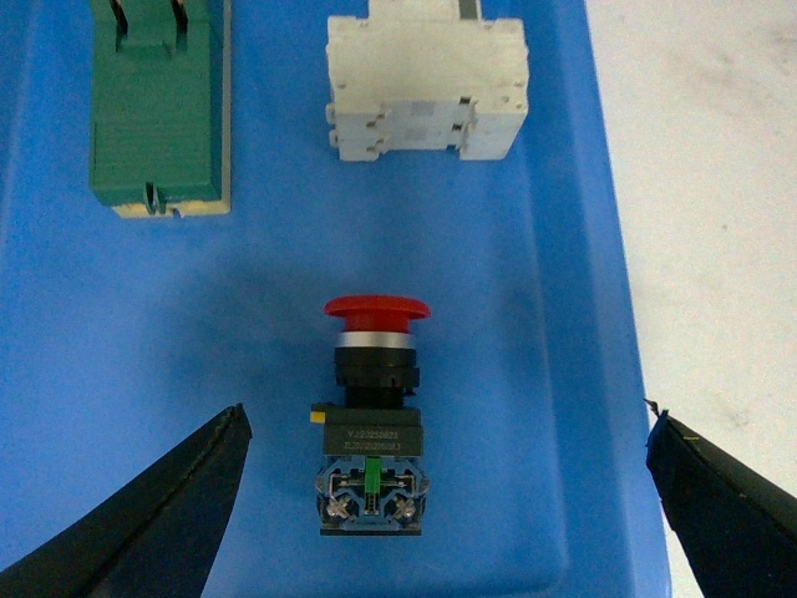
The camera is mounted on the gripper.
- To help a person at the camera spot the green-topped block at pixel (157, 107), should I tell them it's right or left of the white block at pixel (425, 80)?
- left
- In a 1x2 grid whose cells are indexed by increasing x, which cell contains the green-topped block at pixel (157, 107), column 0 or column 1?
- column 0
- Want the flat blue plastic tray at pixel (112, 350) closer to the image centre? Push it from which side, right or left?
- left
